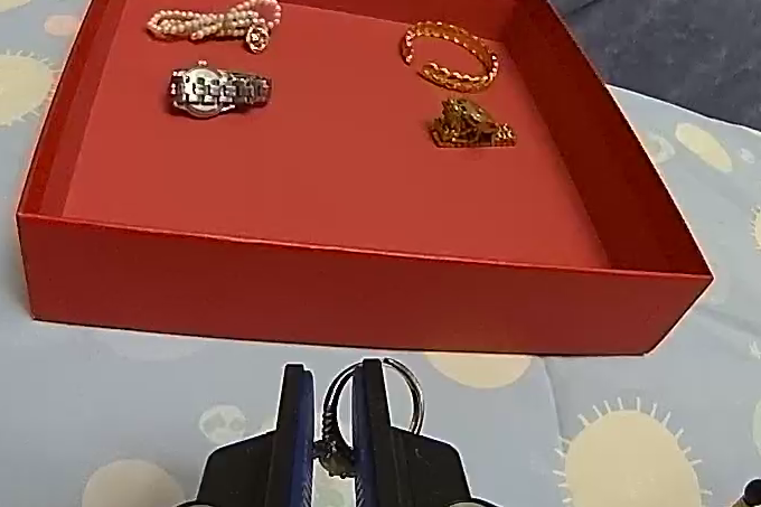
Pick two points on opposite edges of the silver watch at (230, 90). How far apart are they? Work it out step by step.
Actual size ≈ 4.7 cm
Opposite edges: (170, 90), (270, 90)
Apparent size = 270 − 170 = 100 px
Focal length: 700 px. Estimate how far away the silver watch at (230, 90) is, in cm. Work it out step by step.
Distance = focal length × actual size ÷ apparent size = 700 × 4.7 ÷ 100 = 32.9 cm
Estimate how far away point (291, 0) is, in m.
0.394
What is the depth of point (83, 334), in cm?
21.4
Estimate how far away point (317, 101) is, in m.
0.337
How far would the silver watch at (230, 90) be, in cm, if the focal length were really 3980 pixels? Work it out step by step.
Distance = focal length × actual size ÷ apparent size = 3980 × 4.7 ÷ 100 = 187.1 cm
